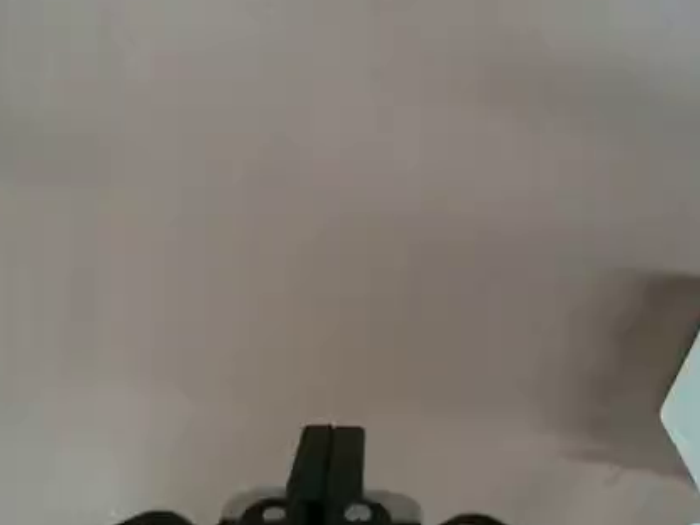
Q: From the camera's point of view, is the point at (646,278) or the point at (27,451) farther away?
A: the point at (27,451)
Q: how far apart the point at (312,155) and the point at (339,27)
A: 85 millimeters
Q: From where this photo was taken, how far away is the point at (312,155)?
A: 443 millimeters
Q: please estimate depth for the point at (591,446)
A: 531 millimeters
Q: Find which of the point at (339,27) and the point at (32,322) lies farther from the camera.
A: the point at (32,322)
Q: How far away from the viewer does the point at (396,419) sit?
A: 527 millimeters
